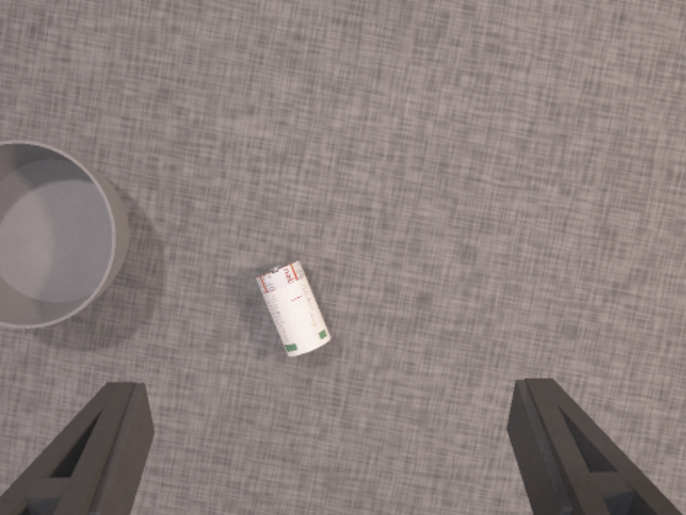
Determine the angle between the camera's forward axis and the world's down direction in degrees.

5°

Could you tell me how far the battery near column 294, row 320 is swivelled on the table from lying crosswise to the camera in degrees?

68°

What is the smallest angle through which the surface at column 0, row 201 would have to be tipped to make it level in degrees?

0°

